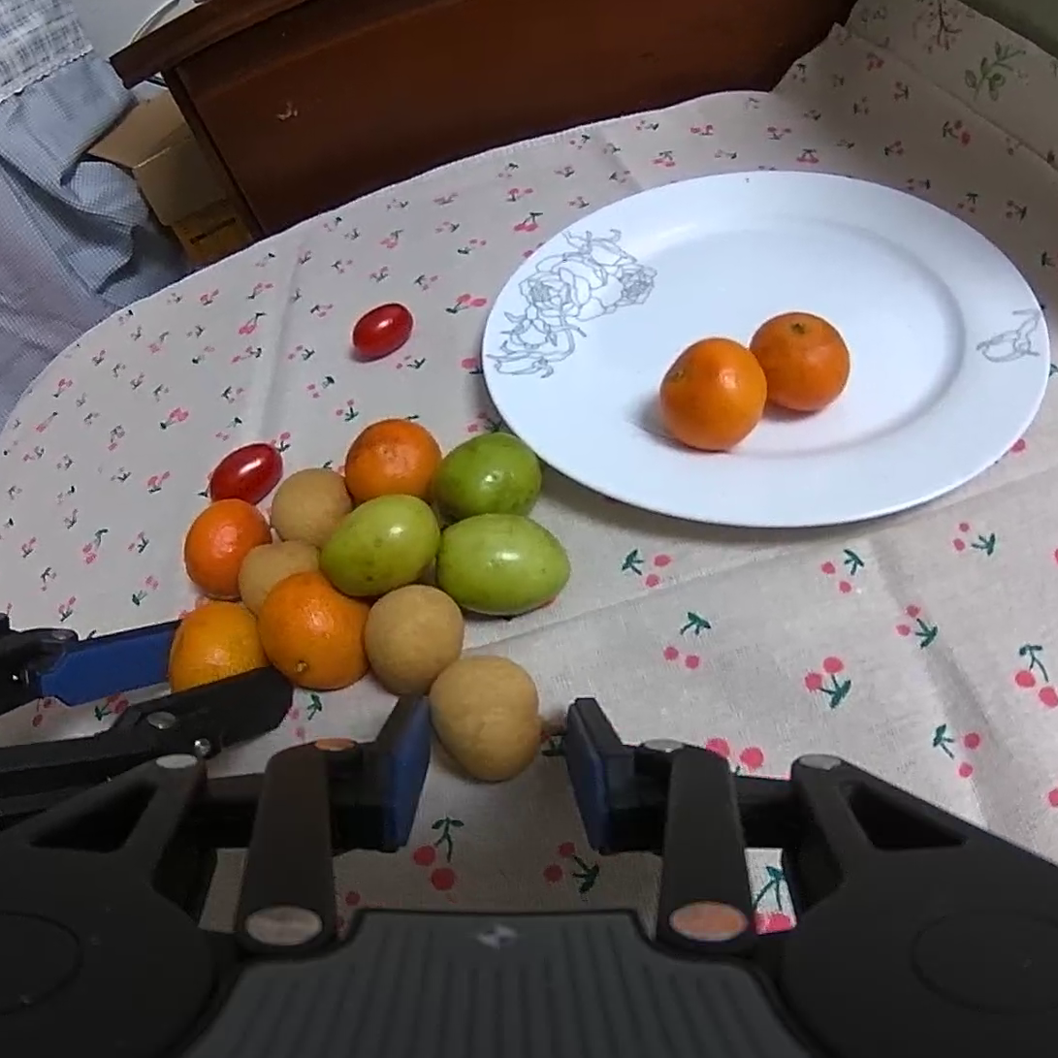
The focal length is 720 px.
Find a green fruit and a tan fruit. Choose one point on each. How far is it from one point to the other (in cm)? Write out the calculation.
Green fruit: at (501, 562), depth ≈ 18.8 cm
Tan fruit: at (415, 625), depth ≈ 18.1 cm
Gap across the image ≈ 2.7 cm
Depth gap = 18.8 − 18.1 = 0.7 cm
Total distance = √(gap across the image² + depth gap²) = √(2.7² + 0.7²) = 2.8 cm
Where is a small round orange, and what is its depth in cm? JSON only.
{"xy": [711, 388], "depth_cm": 19.3}
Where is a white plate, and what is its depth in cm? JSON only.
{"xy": [938, 318], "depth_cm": 21.4}
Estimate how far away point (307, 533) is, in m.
0.224
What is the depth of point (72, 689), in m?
0.181
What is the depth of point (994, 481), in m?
0.174
